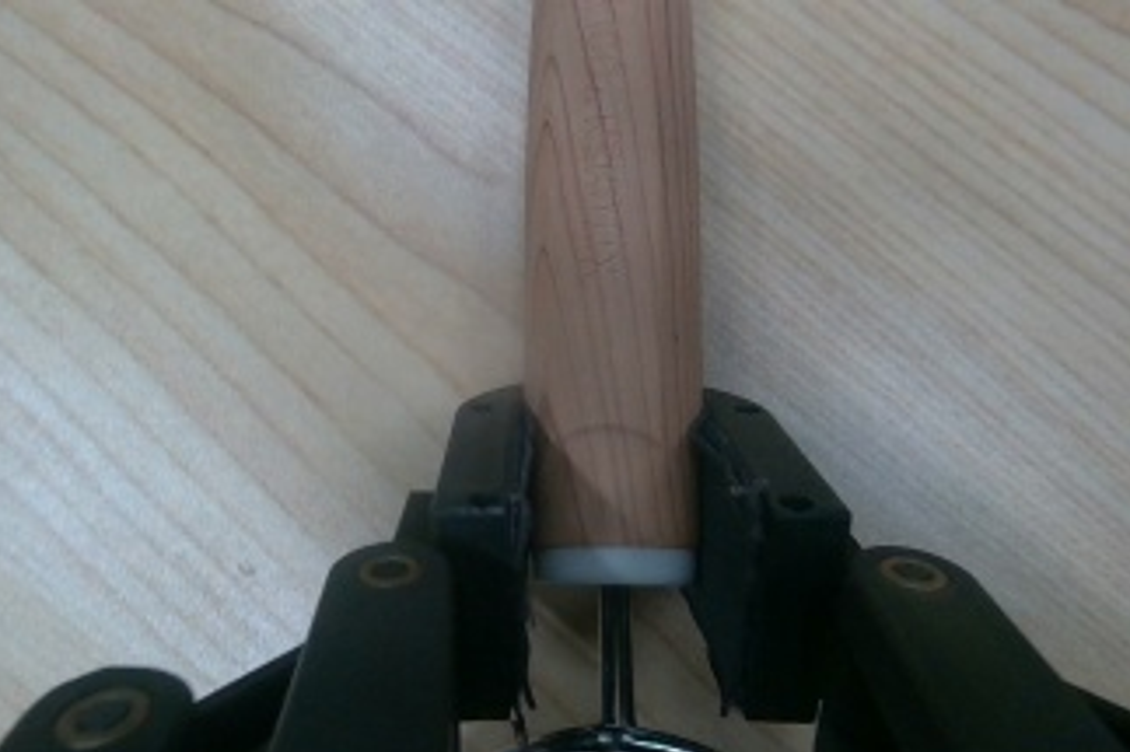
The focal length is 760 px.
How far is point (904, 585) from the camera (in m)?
0.068
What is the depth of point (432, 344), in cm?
11.5
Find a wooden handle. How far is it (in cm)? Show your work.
Position in the image: (610, 131)
Opposite edges: (530, 274), (697, 274)
Size in pixels = 697 - 530 = 167 px
True size: about 2.0 cm
Distance = focal length * true size / size in pixels = 760 * 2.0 / 167 = 9.1 cm
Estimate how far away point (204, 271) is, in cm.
11.4
